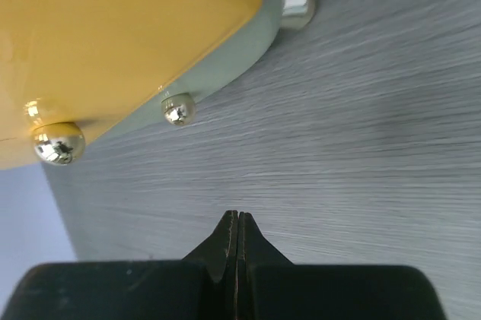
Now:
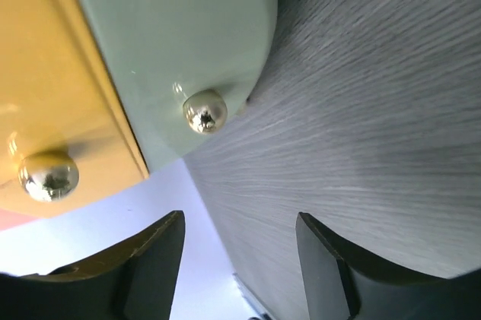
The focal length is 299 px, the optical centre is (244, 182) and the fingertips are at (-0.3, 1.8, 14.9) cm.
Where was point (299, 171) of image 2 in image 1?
[223, 162]
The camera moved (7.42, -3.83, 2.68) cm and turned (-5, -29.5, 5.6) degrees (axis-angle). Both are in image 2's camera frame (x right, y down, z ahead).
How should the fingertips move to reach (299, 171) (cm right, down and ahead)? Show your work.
Match in image 1: (223, 162)
Lens distortion: small
With the camera's turn undone = (223, 162) rotated by (5, 29.5, -5.6) degrees = (383, 126)
Disparity in x = 383 - 299 = 84 px
Pixels from centre = 383 - 244 = 139 px
Depth = (focal length * move right - pixels from centre * move ahead) / disparity = (299 * 7.42 - 139 * 2.68) / 84 = (2218.58 - 372.52) / 84 = 1846.06 / 84 = 22.0 cm
Right of the camera = (x - centre x) * depth / focal length = (299 - 244) * 22.0 / 299 = 4.0 cm
Down from the camera = (y - centre y) * depth / focal length = (171 - 182) * 22.0 / 299 = -0.8 cm
From the fingertips = (right, down, depth) - fingertips = (4.0, -0.8, 22.0) - (-0.3, 1.8, 14.9) = (4.3, -2.6, 7.1) cm
Would the fingertips close on that exact spot? no
